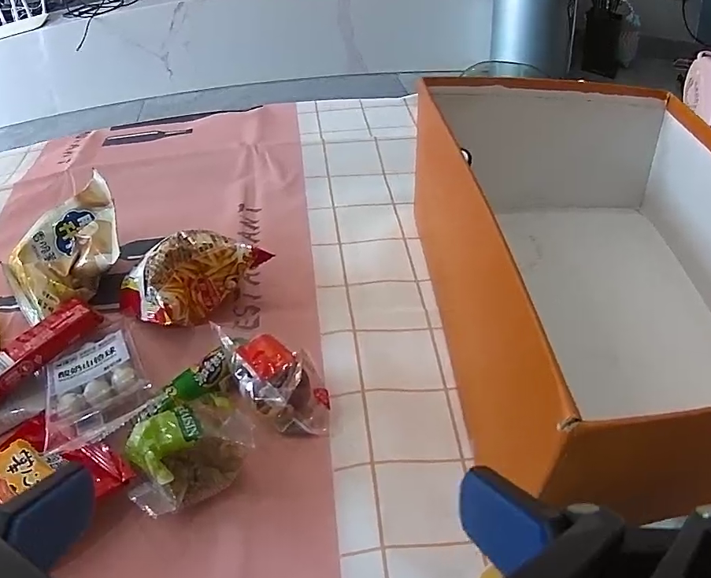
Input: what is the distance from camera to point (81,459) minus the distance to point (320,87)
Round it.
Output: approx. -146 cm
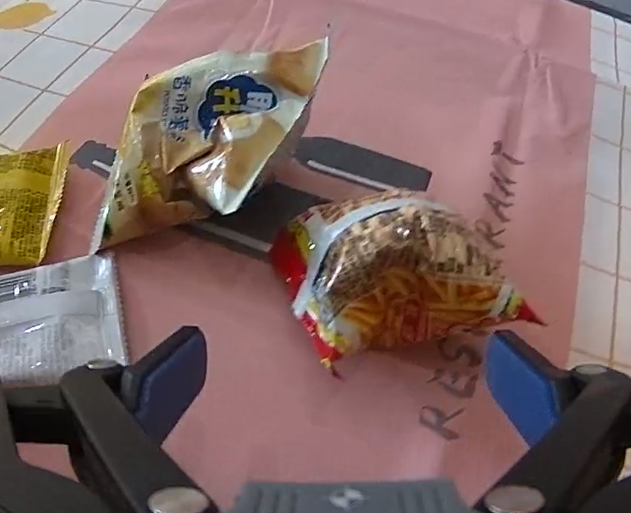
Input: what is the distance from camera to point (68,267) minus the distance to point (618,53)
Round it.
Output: approx. -13 cm
